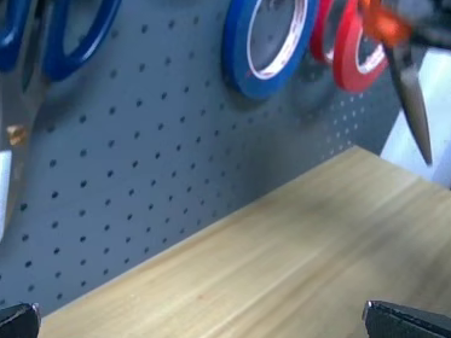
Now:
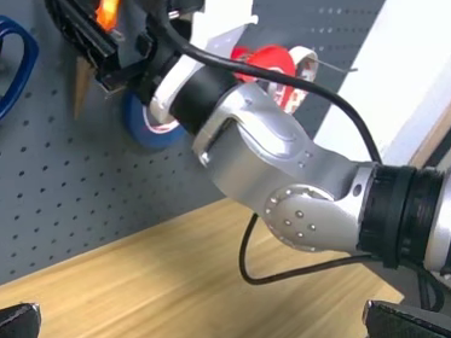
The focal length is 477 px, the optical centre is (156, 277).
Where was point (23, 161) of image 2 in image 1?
[112, 126]
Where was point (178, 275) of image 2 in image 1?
[295, 255]
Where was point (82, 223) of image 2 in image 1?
[181, 204]
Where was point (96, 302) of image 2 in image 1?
[208, 296]
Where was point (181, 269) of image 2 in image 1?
[298, 247]
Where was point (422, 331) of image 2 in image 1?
on the gripper
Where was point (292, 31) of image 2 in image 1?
out of view
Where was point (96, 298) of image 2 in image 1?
[207, 292]
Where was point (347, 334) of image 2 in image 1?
out of view
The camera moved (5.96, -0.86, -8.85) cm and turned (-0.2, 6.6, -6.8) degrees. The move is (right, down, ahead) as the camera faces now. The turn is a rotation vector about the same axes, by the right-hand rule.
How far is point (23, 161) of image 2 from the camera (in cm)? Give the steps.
Same point in image 1: (112, 126)
Lens distortion: small
Without the rotation = (112, 126) rotated by (0.2, -6.6, 6.8) degrees = (75, 114)
Parallax in x = 75 − 23 = 52 px
Pixels from centre = 75 − 156 = -81 px
Depth = (focal length × move right − pixels from centre × move ahead) / parallax = (477 × 5.96 − (-81) × (-8.85)) / 52 = (2842.92 − 716.85) / 52 = 2126.07 / 52 = 40.9 cm
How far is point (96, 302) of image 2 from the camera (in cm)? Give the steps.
Same point in image 1: (208, 296)
Lens distortion: small
Without the rotation = (208, 296) rotated by (0.2, -6.6, 6.8) degrees = (150, 297)
Parallax in x = 150 − 96 = 54 px
Pixels from centre = 150 − 156 = -6 px
Depth = (focal length × move right − pixels from centre × move ahead) / parallax = (477 × 5.96 − (-6) × (-8.85)) / 54 = (2842.92 − 53.1) / 54 = 2789.82 / 54 = 51.7 cm
